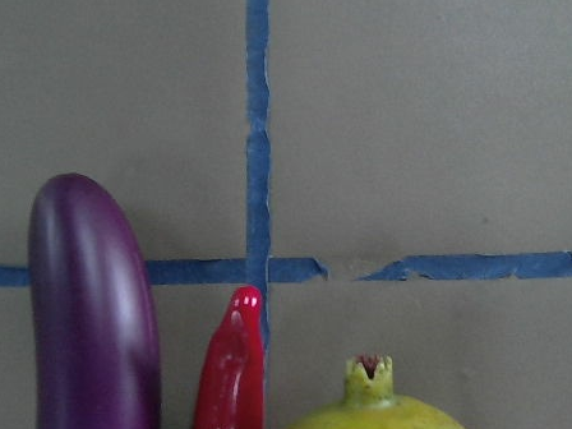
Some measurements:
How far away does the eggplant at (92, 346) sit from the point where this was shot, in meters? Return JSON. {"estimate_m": 0.210}
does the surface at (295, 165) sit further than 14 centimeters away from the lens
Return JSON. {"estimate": true}
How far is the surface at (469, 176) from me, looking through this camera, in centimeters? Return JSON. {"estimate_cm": 24.6}
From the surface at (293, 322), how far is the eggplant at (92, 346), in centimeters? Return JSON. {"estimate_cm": 7.8}
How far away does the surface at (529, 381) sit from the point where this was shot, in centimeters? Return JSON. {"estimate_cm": 22.7}
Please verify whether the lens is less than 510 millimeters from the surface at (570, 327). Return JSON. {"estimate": true}
